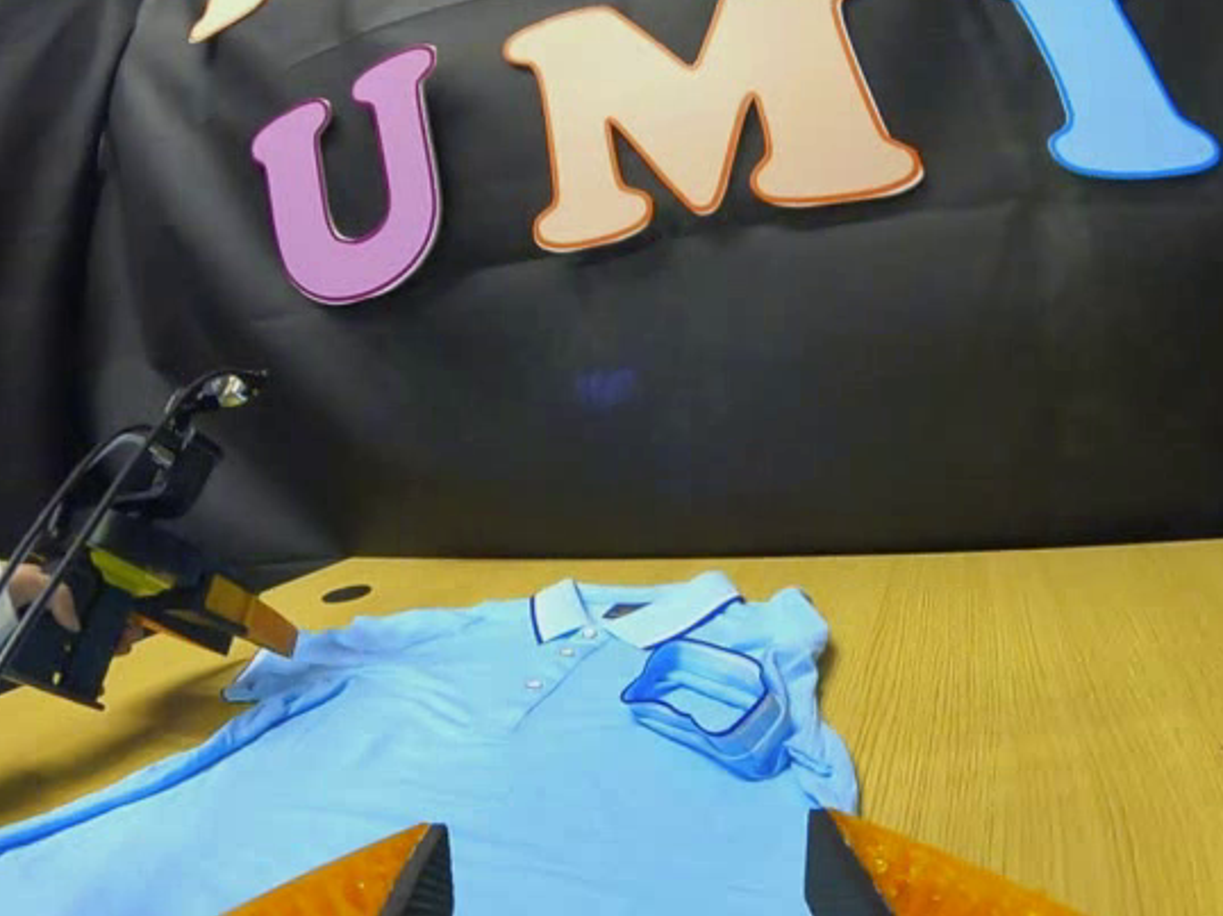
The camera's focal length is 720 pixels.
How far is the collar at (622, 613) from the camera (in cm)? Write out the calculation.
Real size ≈ 15.0 cm
Edges: (531, 619), (724, 607)
Apparent size = sqrt((724 - 531)^2 + (619 - 607)^2) = 193 px
Depth = focal length * real size / apparent size = 720 * 15.0 / 193 = 56.0 cm
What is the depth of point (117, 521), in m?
0.34
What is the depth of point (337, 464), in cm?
84.8
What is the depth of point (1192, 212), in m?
0.44
